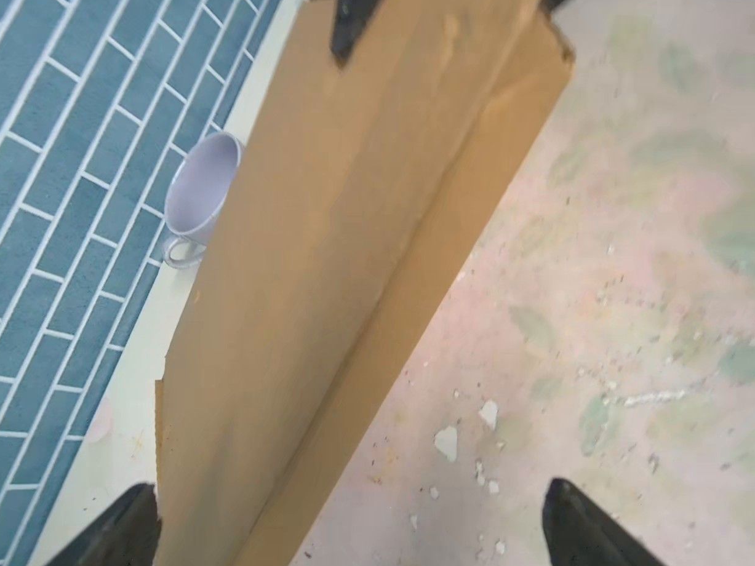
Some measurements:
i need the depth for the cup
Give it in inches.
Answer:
19.2 inches.
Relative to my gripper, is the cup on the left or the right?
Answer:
Left.
